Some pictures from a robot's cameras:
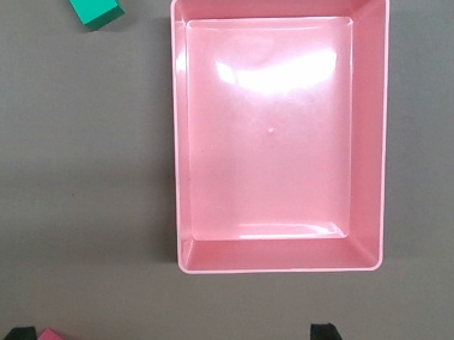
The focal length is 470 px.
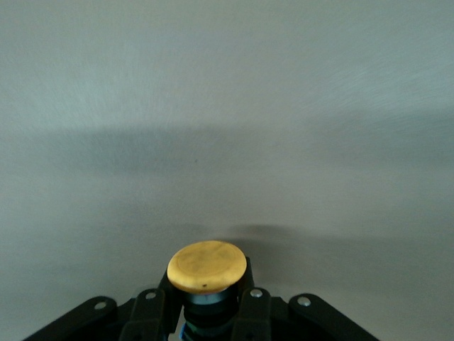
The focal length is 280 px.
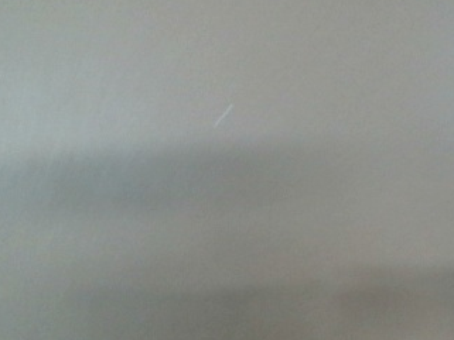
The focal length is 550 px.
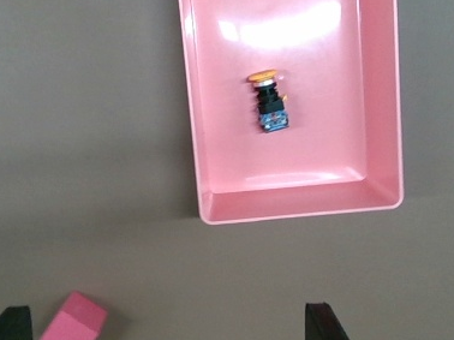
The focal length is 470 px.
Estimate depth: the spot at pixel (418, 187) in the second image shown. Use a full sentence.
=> In camera coordinates, the spot at pixel (418, 187) in the second image shown has a depth of 15.8 cm.
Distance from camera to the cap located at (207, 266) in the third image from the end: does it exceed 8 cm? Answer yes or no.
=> yes
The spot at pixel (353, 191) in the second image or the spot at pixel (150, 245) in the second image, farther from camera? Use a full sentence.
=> Between the spot at pixel (150, 245) in the second image and the spot at pixel (353, 191) in the second image, the one that lies farther from the camera is the spot at pixel (150, 245) in the second image.
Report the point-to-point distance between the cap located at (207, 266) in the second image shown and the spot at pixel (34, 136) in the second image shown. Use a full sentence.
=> The real-world distance between the cap located at (207, 266) in the second image shown and the spot at pixel (34, 136) in the second image shown is approximately 15.2 cm.
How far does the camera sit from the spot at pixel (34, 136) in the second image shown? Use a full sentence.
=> In camera coordinates, the spot at pixel (34, 136) in the second image shown has a depth of 18.7 cm.
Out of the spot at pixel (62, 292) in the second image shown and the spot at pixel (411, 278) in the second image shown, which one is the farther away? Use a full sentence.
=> Of the pair the spot at pixel (62, 292) in the second image shown and the spot at pixel (411, 278) in the second image shown, the one farther out is the spot at pixel (62, 292) in the second image shown.
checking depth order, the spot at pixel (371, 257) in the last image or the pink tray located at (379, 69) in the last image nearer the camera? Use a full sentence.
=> Comparing the spot at pixel (371, 257) in the last image with the pink tray located at (379, 69) in the last image, the nearer to the camera is the pink tray located at (379, 69) in the last image.
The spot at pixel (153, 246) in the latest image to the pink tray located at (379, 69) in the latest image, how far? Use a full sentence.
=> A straight line from the spot at pixel (153, 246) in the latest image to the pink tray located at (379, 69) in the latest image would be 38.8 cm long.
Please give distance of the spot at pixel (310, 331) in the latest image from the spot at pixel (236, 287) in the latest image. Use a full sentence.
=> The distance from the spot at pixel (310, 331) in the latest image to the spot at pixel (236, 287) in the latest image is 55.4 cm.
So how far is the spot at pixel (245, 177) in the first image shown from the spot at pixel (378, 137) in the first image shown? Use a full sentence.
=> The real-world distance between the spot at pixel (245, 177) in the first image shown and the spot at pixel (378, 137) in the first image shown is approximately 18.1 cm.
